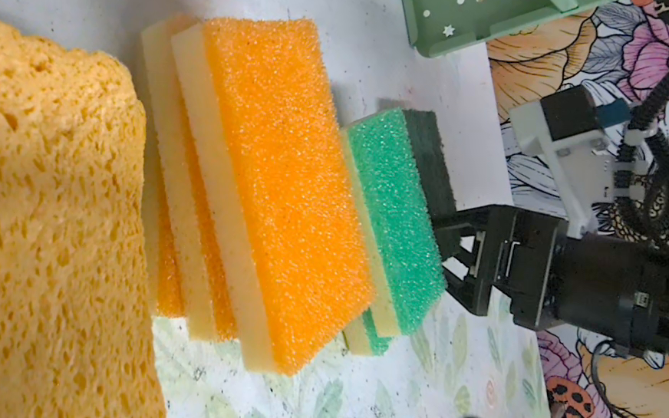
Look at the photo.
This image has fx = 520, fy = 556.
(1) Give the depth of point x=633, y=39 relative to the camera. [cm] Roughly is fine. Write numbers in words.
Solution: Seventy-four centimetres
(2) Give the depth of point x=222, y=61 relative to the camera. [cm] Roughly is fine. Write numbers in words.
Solution: Seventeen centimetres
(3) Give the depth of point x=255, y=337 relative to the camera. [cm] Roughly is fine. Write numbers in words.
Solution: Eighteen centimetres
